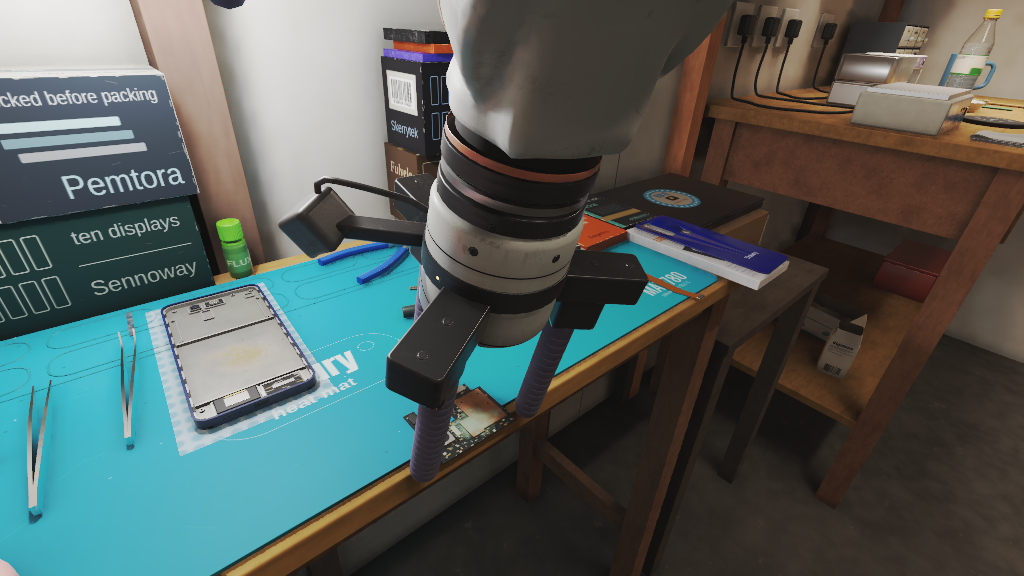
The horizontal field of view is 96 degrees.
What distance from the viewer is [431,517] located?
998 mm

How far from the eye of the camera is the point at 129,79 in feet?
1.145

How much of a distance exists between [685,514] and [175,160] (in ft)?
3.649

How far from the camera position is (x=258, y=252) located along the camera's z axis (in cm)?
49.0

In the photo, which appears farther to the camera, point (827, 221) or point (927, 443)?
point (827, 221)

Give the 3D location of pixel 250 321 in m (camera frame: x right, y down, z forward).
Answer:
(-0.219, 0.028, 0.390)

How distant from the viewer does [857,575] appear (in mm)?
933

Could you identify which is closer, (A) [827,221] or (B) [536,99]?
(B) [536,99]

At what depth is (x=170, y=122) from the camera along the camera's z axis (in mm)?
375

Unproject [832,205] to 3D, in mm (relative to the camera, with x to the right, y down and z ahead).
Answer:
(617, -159, 895)

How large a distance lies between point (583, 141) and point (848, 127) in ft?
2.991

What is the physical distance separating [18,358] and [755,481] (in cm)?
129.5

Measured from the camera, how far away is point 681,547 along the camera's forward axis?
3.176 ft

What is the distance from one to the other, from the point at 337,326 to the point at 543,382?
20.3 centimetres

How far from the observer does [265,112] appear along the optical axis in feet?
1.601

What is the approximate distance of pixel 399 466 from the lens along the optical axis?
10.88 inches

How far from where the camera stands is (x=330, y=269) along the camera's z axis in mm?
483

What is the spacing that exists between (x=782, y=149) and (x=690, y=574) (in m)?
0.866

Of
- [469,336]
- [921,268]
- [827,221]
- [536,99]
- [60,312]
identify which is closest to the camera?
[536,99]

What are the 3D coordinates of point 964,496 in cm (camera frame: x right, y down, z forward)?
(107.9, 49.7, 110.8)

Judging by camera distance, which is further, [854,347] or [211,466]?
[854,347]

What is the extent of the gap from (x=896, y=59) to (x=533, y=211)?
4.010 feet

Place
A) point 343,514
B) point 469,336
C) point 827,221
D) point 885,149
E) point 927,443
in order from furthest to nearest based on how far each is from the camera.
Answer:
1. point 827,221
2. point 927,443
3. point 885,149
4. point 343,514
5. point 469,336
